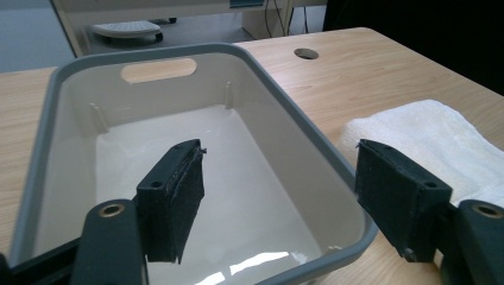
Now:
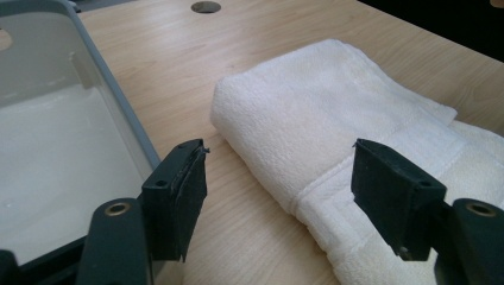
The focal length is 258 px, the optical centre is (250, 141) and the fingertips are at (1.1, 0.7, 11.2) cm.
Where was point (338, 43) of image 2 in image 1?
[439, 104]
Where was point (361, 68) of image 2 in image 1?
[461, 127]
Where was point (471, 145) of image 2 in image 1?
out of view
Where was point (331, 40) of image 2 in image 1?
[432, 101]
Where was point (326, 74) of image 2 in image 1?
[431, 128]
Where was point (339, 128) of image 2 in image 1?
[453, 174]
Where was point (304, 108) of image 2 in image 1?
[424, 154]
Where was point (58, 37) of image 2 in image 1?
[226, 70]
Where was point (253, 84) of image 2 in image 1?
[380, 129]
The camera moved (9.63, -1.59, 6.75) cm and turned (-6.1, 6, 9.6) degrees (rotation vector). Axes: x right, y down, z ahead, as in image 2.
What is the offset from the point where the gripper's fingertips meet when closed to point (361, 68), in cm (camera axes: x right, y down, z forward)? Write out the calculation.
Same point in image 1: (461, 127)
Lens distortion: small
With the camera's turn undone = (461, 127) rotated by (6.1, -6, -9.6) degrees = (416, 70)
Parallax in x = 416 - 361 = 55 px
Pixels from centre = 416 - 250 = 166 px
Depth = (focal length · move right - pixels from centre · move ahead) / parallax = (258 · 9.63 - 166 · 6.75) / 55 = (2484.54 - 1120.5) / 55 = 1364.04 / 55 = 24.8 cm
Right of the camera = (x - centre x) · depth / focal length = (361 - 250) · 24.8 / 258 = 10.7 cm
Down from the camera = (y - centre y) · depth / focal length = (68 - 141) · 24.8 / 258 = -7.0 cm
From the fingertips = (right, down, depth) - fingertips = (10.7, -7.0, 24.8) - (1.1, 0.7, 11.2) = (9.6, -7.7, 13.6) cm
Is that point where the fingertips would close? no
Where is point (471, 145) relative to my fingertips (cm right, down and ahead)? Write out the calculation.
Same point in image 1: out of view, so can't triangulate
Depth by eye ≈ 19.4 cm
Right of the camera ≈ 16.8 cm
Down from the camera ≈ 0.3 cm
From the fingertips = (right, down, depth) - fingertips = (16.8, 0.3, 19.4) - (1.1, 0.7, 11.2) = (15.7, -0.4, 8.2) cm
Is that point where the fingertips would close? no
